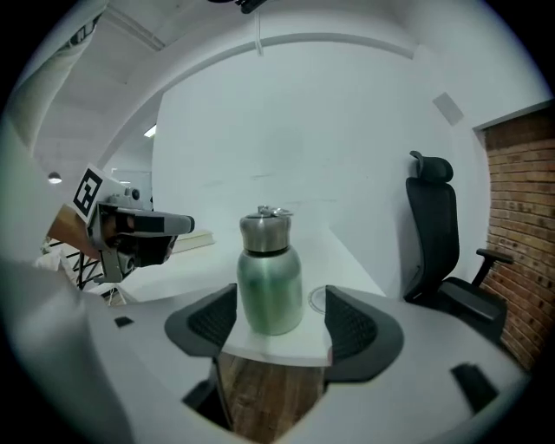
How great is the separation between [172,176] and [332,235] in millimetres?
1152

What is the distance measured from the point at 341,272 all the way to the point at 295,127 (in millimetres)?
718

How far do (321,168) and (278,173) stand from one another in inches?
8.80

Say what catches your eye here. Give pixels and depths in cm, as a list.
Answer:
- travel cup (270,276): 11.8 cm

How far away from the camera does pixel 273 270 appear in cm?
11.9

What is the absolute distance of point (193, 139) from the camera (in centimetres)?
72.8

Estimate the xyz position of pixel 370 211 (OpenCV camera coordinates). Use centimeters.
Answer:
(48.0, -5.6, 62.1)

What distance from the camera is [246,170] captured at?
0.70 m

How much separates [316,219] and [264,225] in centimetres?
59.7

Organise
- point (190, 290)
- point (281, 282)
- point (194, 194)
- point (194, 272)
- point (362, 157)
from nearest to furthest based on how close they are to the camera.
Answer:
point (281, 282) < point (190, 290) < point (194, 272) < point (362, 157) < point (194, 194)

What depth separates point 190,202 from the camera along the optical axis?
2.627 feet

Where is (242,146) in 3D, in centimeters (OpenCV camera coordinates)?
(-22.2, -43.8, 68.4)

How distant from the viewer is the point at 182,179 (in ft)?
2.58

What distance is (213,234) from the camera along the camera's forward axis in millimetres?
696

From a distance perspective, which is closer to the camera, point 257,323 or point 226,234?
point 257,323

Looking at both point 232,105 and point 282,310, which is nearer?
point 282,310

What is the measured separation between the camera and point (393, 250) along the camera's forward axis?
24.63 inches

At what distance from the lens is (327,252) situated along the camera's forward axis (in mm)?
372
